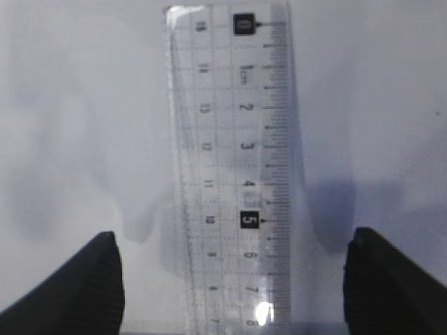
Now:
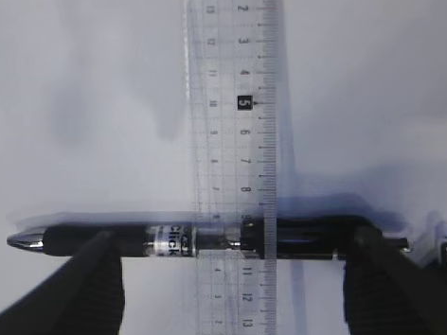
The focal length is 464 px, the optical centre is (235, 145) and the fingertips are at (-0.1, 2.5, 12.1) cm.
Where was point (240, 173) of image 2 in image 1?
[245, 304]
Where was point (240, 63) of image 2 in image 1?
[243, 173]
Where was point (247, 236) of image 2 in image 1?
out of view
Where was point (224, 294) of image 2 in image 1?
out of view
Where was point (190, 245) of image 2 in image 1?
out of view
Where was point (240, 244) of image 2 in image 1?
out of view
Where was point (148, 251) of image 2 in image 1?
out of view
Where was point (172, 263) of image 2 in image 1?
out of view
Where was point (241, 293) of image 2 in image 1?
out of view
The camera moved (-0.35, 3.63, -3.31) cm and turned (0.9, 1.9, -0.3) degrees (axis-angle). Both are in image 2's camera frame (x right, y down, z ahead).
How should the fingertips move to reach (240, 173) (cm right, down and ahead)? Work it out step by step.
In image 1: (245, 304)
Lens distortion: small
With the camera's turn undone = (245, 304) rotated by (-0.9, -1.9, 0.3) degrees = (229, 312)
Disparity in y = 312 - 173 = 139 px
Pixels from centre = 312 - 145 = 167 px
Depth = (focal length * move down - pixels from centre * move ahead) / disparity = (464 * 3.63 - 167 * (-3.31)) / 139 = (1684.32 - (-552.77)) / 139 = 2237.09 / 139 = 16.1 cm
Right of the camera = (x - centre x) * depth / focal length = (240 - 235) * 16.1 / 464 = 0.2 cm
Down from the camera = (y - centre y) * depth / focal length = (173 - 145) * 16.1 / 464 = 1.0 cm
From the fingertips = (right, down, depth) - fingertips = (0.2, 1.0, 16.1) - (-0.1, 2.5, 12.1) = (0.3, -1.5, 4.0) cm
Is that point where the fingertips would close? no
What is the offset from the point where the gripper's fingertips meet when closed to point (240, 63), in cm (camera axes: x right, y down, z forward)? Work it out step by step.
In image 1: (243, 173)
Lens distortion: small
With the camera's turn undone = (243, 173) rotated by (-0.9, -1.9, 0.3) degrees = (227, 180)
Disparity in y = 180 - 63 = 117 px
Pixels from centre = 180 - 145 = 35 px
Depth = (focal length * move down - pixels from centre * move ahead) / disparity = (464 * 3.63 - 35 * (-3.31)) / 117 = (1684.32 - (-115.85)) / 117 = 1800.17 / 117 = 15.4 cm
Right of the camera = (x - centre x) * depth / focal length = (240 - 235) * 15.4 / 464 = 0.2 cm
Down from the camera = (y - centre y) * depth / focal length = (63 - 145) * 15.4 / 464 = -2.7 cm
From the fingertips = (right, down, depth) - fingertips = (0.2, -2.7, 15.4) - (-0.1, 2.5, 12.1) = (0.3, -5.2, 3.3) cm
Is that point where the fingertips would close? no
